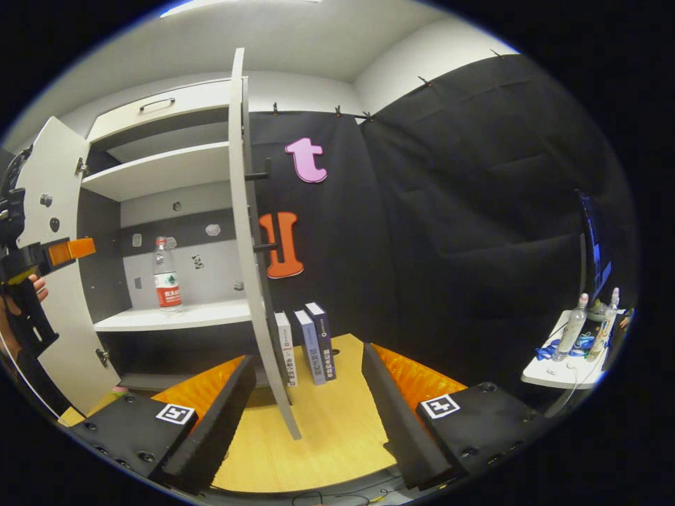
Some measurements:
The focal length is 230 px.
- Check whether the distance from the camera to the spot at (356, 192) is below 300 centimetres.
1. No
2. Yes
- 2
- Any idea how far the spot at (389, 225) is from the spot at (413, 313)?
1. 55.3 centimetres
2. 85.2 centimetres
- 1
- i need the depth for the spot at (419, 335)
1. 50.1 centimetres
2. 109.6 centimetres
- 2
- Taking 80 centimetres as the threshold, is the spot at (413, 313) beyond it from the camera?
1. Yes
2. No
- 1
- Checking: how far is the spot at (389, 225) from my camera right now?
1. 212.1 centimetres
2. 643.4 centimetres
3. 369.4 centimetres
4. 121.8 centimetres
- 4
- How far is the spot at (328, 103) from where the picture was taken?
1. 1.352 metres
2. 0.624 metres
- 1
